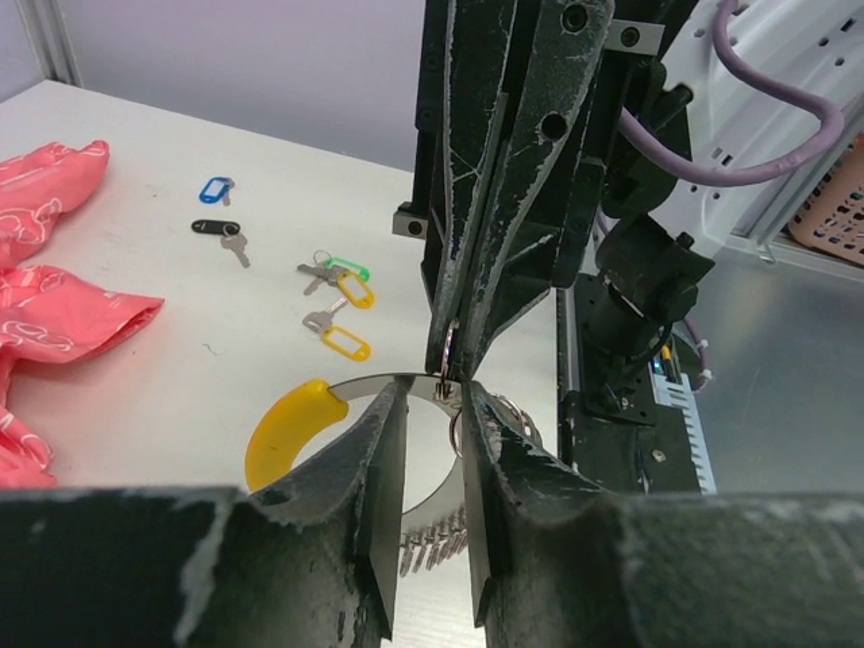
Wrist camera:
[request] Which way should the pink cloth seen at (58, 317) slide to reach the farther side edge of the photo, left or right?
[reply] right
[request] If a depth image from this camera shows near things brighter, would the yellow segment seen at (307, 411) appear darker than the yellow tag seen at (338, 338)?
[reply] no
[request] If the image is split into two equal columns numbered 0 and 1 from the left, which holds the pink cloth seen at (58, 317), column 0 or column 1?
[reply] column 0
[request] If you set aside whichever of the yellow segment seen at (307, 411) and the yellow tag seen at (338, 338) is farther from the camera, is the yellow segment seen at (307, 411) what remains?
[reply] yes
